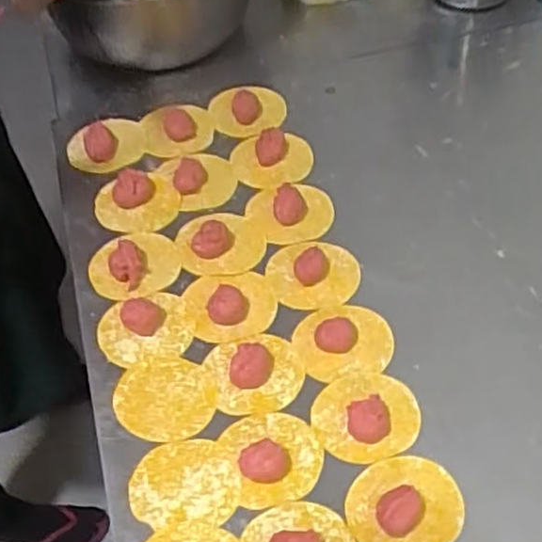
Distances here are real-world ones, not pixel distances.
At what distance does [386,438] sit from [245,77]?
480 millimetres

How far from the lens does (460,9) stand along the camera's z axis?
92.0cm

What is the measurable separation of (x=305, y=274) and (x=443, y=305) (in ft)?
0.42

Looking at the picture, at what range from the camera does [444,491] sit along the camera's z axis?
1.716 feet

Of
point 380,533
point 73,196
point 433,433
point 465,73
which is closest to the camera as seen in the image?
point 380,533

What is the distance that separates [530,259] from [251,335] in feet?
0.89

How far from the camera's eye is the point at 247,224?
0.71 meters

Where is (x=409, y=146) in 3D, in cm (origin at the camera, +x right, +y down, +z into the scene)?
(14.8, -13.0, 79.1)

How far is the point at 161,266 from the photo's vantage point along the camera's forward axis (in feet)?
2.26

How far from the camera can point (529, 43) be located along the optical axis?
2.816 ft

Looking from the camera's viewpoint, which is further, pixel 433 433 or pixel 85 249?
pixel 85 249

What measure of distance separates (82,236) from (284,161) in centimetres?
22.3

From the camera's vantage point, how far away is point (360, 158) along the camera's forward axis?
2.575ft

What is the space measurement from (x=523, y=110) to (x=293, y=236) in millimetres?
300

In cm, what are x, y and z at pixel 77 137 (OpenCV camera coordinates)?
(-21.1, -14.2, 79.6)

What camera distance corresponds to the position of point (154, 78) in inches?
34.76

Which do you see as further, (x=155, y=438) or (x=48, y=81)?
(x=48, y=81)

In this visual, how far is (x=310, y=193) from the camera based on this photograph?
0.74 m

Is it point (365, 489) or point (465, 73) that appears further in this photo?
point (465, 73)

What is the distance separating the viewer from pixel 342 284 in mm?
663

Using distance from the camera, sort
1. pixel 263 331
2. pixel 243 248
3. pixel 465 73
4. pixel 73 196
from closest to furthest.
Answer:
pixel 263 331 → pixel 243 248 → pixel 73 196 → pixel 465 73

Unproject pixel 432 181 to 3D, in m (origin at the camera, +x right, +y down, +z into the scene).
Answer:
(0.167, -0.090, 0.761)

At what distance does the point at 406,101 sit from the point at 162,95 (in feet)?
0.92
